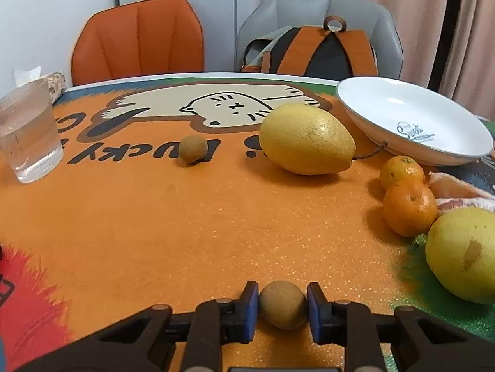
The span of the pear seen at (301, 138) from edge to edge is 57 millimeters.
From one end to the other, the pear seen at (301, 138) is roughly 82 millimeters.
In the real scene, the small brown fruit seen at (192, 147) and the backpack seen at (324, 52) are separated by 562 millimeters, point to point.
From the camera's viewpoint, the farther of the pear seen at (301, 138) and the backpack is the backpack.
